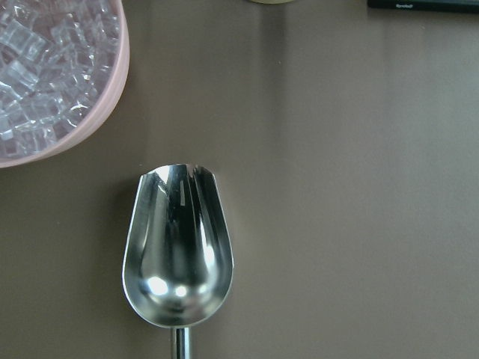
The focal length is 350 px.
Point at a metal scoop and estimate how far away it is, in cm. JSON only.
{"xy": [178, 257], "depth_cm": 31.9}
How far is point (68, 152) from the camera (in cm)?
34.6
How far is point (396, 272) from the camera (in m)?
0.344
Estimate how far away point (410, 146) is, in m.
0.347
